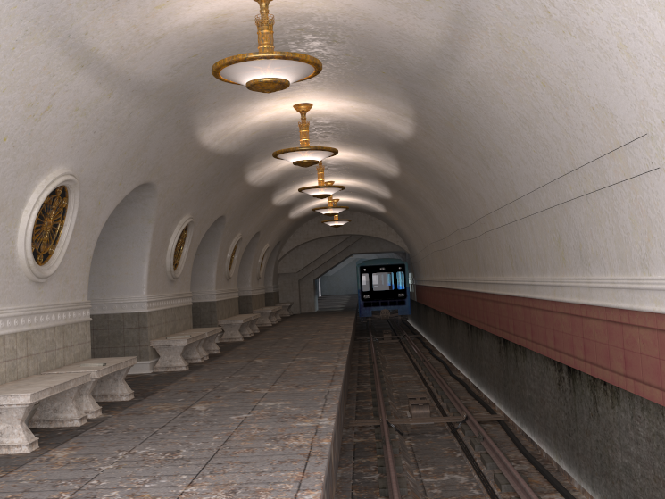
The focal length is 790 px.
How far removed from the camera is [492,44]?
674cm

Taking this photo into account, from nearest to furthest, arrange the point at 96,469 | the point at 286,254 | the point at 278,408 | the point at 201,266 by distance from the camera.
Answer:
the point at 96,469 < the point at 278,408 < the point at 201,266 < the point at 286,254

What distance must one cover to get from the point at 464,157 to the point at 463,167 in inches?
20.7

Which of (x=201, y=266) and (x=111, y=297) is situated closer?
(x=111, y=297)

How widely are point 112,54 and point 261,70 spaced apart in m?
1.56

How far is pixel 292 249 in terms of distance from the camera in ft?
104

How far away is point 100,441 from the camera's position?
23.2ft

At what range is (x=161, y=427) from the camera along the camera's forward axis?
7.65 metres

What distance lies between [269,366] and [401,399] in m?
4.28

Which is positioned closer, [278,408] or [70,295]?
[278,408]

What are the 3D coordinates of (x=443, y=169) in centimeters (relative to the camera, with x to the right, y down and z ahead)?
(182, -132, 1301)

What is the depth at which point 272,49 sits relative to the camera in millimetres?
7116

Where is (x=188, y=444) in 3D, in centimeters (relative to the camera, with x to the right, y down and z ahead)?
(-122, 165, 676)

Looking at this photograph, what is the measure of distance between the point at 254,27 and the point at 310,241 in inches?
935

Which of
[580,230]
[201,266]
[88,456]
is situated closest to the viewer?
[88,456]

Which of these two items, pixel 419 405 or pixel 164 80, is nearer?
pixel 164 80

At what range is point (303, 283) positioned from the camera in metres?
33.6

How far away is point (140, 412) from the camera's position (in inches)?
338

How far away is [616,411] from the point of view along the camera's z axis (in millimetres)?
7257

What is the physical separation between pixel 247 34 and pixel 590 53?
4.10 metres

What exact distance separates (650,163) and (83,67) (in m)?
4.89

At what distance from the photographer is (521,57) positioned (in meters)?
6.49

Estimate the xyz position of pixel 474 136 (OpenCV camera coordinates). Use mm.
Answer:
(1739, -1391, 9717)
